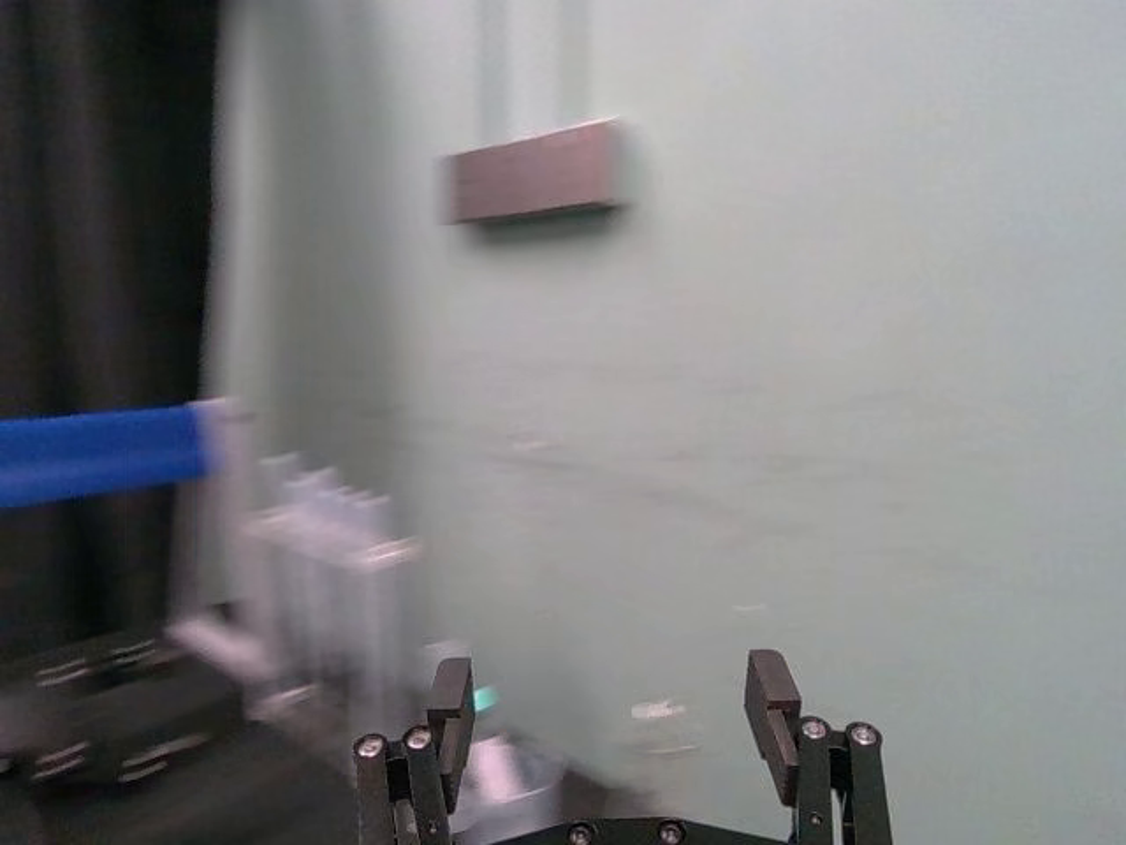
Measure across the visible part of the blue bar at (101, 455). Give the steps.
Actual span ≈ 7.2 cm
Endpoints: (98, 412), (105, 491)
Apparent span = √((105 - 98)² + (491 - 412)²) = 79 px
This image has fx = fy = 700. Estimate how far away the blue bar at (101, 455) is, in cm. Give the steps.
Depth = focal length · actual span / apparent span = 700 · 7.2 / 79 = 63.8 cm
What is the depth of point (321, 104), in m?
1.173
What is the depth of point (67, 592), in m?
1.029
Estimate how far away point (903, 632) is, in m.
0.649
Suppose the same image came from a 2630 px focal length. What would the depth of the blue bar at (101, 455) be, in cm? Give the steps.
Depth = focal length · actual span / apparent span = 2630 · 7.2 / 79 = 239.7 cm
